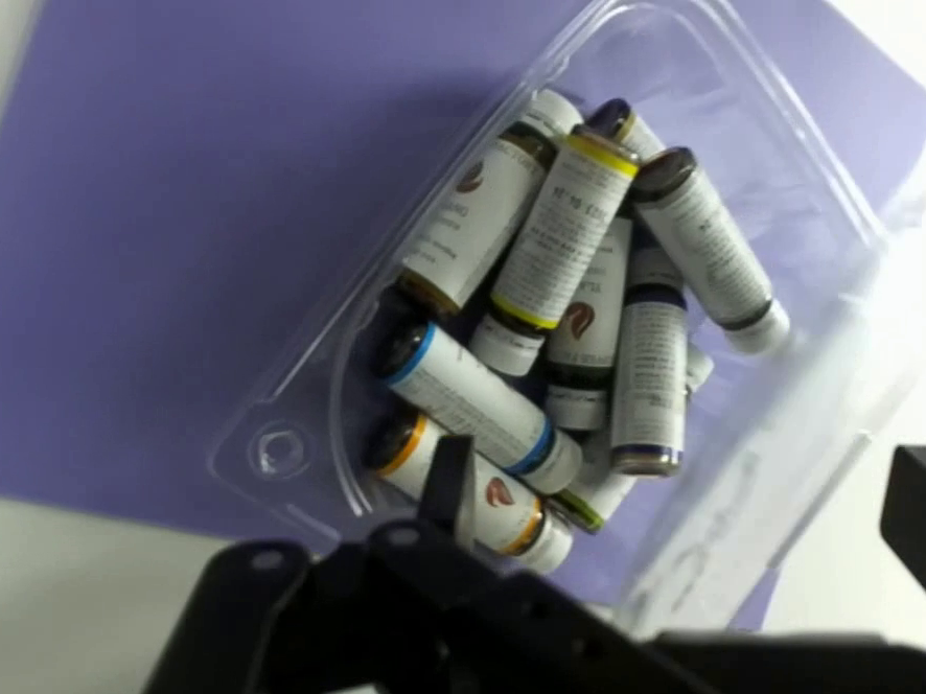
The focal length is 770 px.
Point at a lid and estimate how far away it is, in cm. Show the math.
Position in the image: (502, 348)
Edges: (473, 334), (535, 361)
Span in the image = sqrt((535 - 473)**2 + (361 - 334)**2) = 68 px
Actual span ~ 2.1 cm
Distance from the camera = focal length * actual span / span in the image = 770 * 2.1 / 68 = 23.8 cm
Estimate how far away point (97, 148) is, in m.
0.202
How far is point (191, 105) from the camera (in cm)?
21.1
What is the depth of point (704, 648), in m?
0.095
